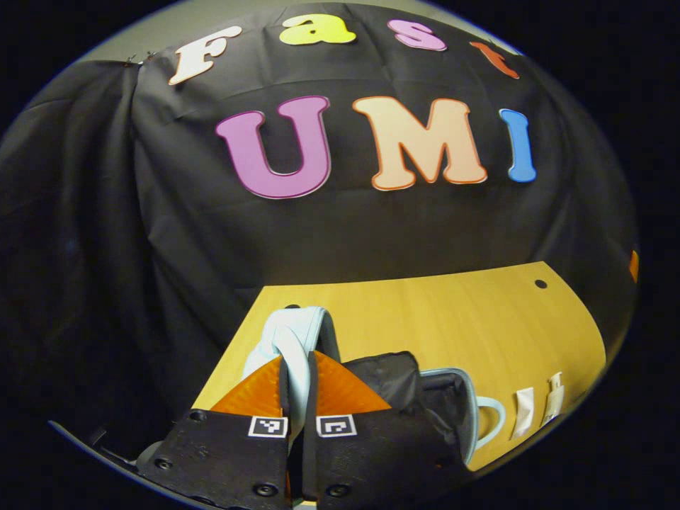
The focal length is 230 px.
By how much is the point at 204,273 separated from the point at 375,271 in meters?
0.605

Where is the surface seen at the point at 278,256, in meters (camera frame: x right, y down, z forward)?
(-0.197, 0.006, 0.702)

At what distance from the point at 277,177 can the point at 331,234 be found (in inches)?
9.40

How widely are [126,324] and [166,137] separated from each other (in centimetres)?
75.1

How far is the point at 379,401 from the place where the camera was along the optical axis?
0.268 ft

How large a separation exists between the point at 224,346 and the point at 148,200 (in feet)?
2.542

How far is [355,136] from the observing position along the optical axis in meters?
0.502

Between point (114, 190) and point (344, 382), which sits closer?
point (344, 382)

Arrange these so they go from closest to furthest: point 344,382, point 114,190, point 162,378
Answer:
point 344,382 < point 114,190 < point 162,378

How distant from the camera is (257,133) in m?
0.491

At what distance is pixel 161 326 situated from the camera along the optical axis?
0.612 metres

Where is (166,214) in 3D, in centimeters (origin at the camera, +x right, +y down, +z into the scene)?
(-58.2, -16.2, 59.3)

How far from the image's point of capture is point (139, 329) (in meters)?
0.534

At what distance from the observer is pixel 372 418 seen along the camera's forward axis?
0.063 metres

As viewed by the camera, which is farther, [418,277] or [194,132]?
[418,277]

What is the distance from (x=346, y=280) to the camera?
74.5cm

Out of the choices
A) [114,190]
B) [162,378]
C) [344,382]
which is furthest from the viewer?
[162,378]

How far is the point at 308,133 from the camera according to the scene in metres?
0.495

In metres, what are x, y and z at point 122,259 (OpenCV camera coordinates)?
(-0.716, 0.014, 0.497)

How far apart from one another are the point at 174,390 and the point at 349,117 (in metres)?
1.266

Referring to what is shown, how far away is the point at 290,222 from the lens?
24.97 inches

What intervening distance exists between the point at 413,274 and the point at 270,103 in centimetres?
71.8
